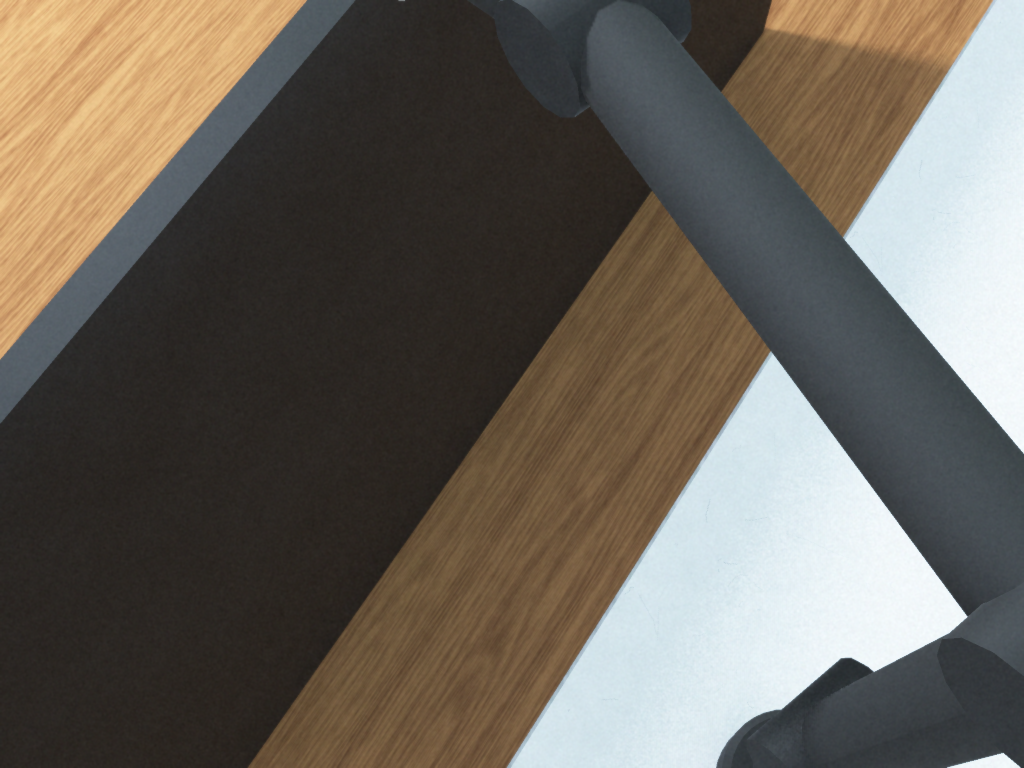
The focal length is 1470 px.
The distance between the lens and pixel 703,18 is 1419mm.
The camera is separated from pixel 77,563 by 793mm.
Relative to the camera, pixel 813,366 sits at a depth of 449mm.
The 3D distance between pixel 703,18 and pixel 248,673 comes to 746mm.
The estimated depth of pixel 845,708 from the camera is 555mm.
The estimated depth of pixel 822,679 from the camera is 641mm.
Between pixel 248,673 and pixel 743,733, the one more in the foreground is pixel 743,733.
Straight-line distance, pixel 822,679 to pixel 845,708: 87mm.
